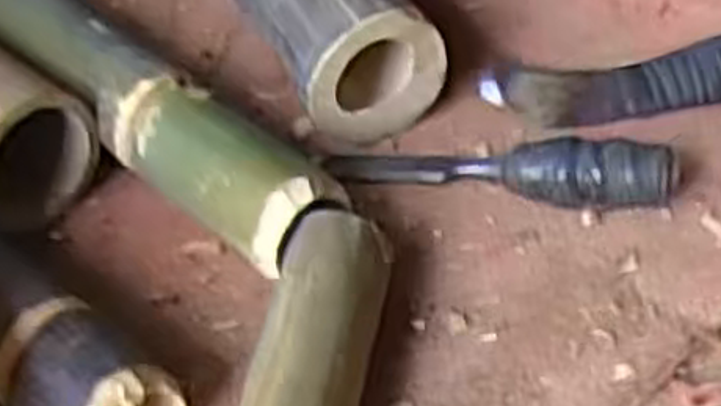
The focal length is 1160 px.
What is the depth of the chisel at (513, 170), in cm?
63.1
